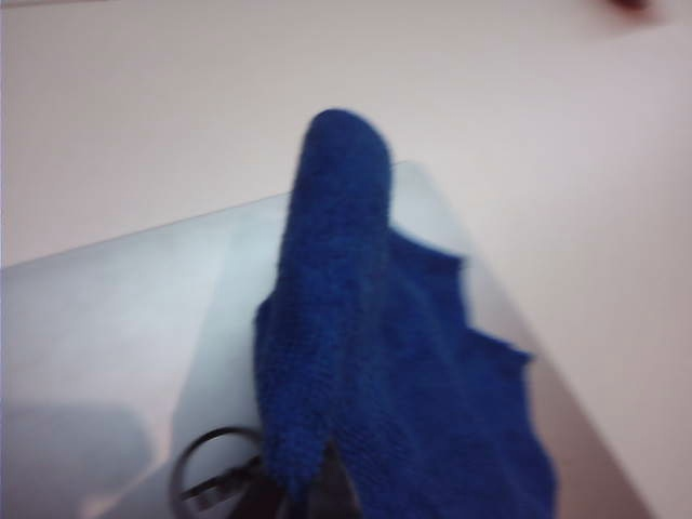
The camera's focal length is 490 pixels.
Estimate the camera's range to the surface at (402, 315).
Approximately 216 mm.
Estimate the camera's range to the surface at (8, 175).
Approximately 234 mm.
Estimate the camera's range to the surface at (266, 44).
Approximately 318 mm.
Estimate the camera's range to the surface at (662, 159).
Approximately 371 mm.
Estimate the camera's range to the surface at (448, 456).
Approximately 195 mm.
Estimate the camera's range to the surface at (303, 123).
Approximately 296 mm.
